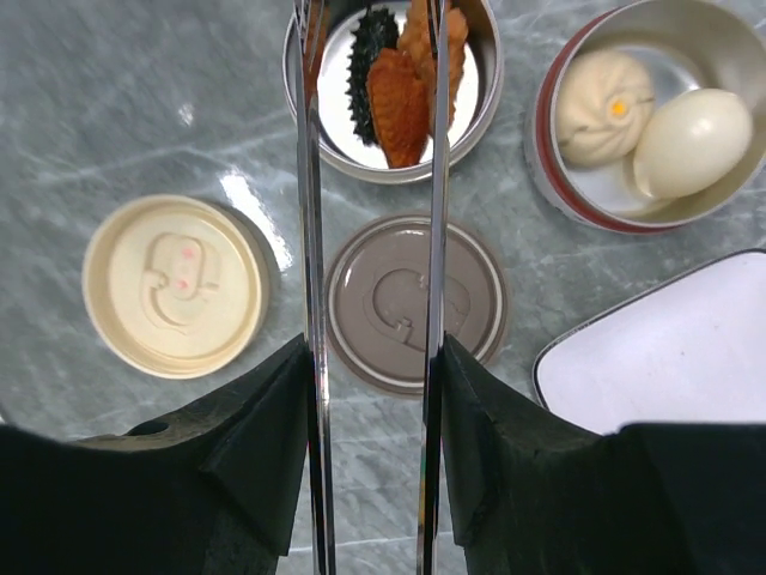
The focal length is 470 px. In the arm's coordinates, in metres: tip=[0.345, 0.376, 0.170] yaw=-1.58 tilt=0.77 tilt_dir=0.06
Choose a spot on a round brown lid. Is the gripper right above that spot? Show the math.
Round brown lid: pixel (378, 272)
Spot straight below the gripper: (401, 287)
Offset right in the image: about -0.015 m
Offset up in the image: about 0.010 m
Image right, in the arm's axes = (cos(yaw), sin(yaw)) = (cos(-1.58), sin(-1.58)) = (-0.009, -1.000)
Image up, in the arm's axes = (-sin(yaw), cos(yaw)) = (1.000, -0.009)
Move = offset right * image right + offset up * image up = -0.015 * (-0.009, -1.000) + 0.010 * (1.000, -0.009) = (0.010, 0.015) m
New position = tip + move = (0.345, 0.376) + (0.010, 0.015) = (0.355, 0.391) m
Length of the move = sqrt(0.010^2 + 0.015^2) = 0.018 m
Lined up (within 0.02 m)? 0.018 < 0.02, so yes
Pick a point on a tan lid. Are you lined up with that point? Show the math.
Tan lid: pixel (176, 272)
Spot straight below the gripper: (401, 287)
Offset right in the image: about -0.148 m
Offset up in the image: about 0.010 m
Image right, in the arm's axes = (cos(yaw), sin(yaw)) = (cos(-1.58), sin(-1.58)) = (-0.009, -1.000)
Image up, in the arm's axes = (-sin(yaw), cos(yaw)) = (1.000, -0.009)
Move = offset right * image right + offset up * image up = -0.148 * (-0.009, -1.000) + 0.010 * (1.000, -0.009) = (0.011, 0.148) m
New position = tip + move = (0.345, 0.376) + (0.011, 0.148) = (0.356, 0.524) m
Length of the move = sqrt(0.011^2 + 0.148^2) = 0.148 m
Lined up (within 0.02 m)? 0.148 >= 0.02, so no
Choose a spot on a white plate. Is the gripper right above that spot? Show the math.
White plate: pixel (676, 353)
Spot straight below the gripper: (401, 287)
Offset right in the image: about 0.169 m
Offset up in the image: about -0.038 m
Image right, in the arm's axes = (cos(yaw), sin(yaw)) = (cos(-1.58), sin(-1.58)) = (-0.009, -1.000)
Image up, in the arm's axes = (-sin(yaw), cos(yaw)) = (1.000, -0.009)
Move = offset right * image right + offset up * image up = 0.169 * (-0.009, -1.000) + (-0.038) * (1.000, -0.009) = (-0.040, -0.169) m
New position = tip + move = (0.345, 0.376) + (-0.040, -0.169) = (0.305, 0.207) m
Length of the move = sqrt((-0.040)^2 + (-0.169)^2) = 0.174 m
Lined up (within 0.02 m)? 0.174 >= 0.02, so no
